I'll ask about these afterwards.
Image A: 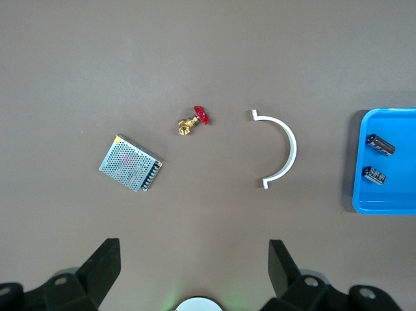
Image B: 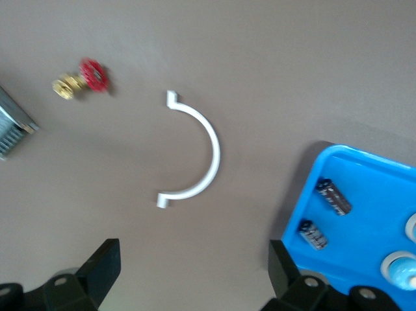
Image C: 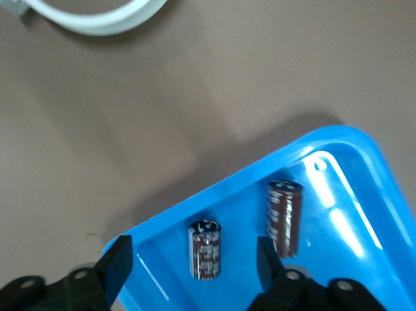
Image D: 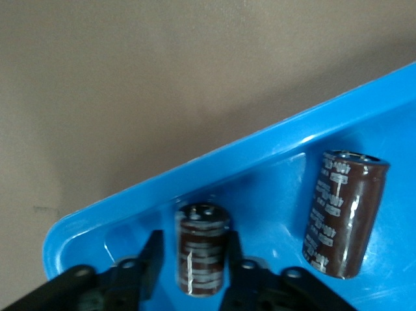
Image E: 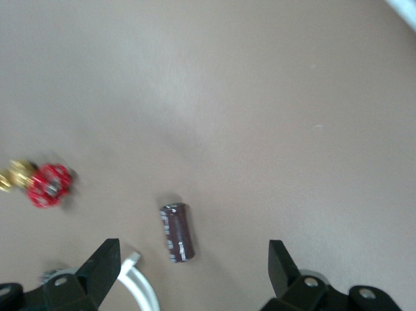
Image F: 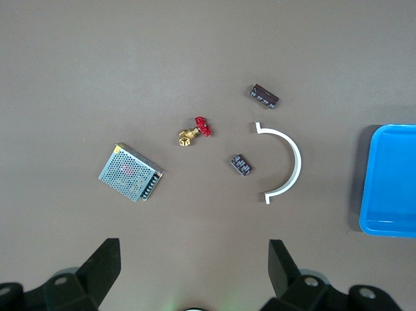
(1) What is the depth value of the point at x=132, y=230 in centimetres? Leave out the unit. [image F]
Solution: 67.4
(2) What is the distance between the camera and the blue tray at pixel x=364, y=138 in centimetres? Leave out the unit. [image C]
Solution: 18.2
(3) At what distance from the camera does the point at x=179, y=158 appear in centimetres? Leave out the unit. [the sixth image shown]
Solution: 62.6
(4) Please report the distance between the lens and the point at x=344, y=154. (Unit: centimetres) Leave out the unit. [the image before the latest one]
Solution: 29.2
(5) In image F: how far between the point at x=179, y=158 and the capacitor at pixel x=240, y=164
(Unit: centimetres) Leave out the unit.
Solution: 15.3
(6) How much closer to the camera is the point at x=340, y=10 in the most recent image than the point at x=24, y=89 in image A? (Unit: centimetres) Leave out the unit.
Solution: 8.1
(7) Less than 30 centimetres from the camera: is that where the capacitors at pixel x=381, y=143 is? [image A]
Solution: no
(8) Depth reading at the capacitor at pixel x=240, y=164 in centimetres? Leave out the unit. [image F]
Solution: 58.9
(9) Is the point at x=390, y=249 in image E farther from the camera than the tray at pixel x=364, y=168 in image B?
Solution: no
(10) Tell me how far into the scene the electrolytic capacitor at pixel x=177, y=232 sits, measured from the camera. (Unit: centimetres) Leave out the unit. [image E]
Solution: 27.6
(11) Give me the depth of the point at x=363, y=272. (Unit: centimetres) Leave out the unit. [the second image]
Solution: 47.3
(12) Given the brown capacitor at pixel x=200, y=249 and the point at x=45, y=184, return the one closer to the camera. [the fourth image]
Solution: brown capacitor at pixel x=200, y=249
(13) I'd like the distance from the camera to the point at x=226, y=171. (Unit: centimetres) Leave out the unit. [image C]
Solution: 23.6
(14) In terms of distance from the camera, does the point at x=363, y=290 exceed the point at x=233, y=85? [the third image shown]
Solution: no
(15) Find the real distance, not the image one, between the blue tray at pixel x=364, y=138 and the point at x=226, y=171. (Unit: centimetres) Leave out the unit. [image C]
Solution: 11.4
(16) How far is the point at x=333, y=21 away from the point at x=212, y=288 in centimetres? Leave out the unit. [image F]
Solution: 72.6
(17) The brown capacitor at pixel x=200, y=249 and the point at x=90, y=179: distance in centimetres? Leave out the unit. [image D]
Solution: 9.0
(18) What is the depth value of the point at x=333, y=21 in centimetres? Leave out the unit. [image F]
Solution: 54.3
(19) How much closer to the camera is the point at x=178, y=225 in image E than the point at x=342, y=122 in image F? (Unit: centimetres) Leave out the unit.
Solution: 30.5
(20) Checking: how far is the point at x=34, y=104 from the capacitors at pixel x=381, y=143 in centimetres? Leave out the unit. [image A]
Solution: 85.7
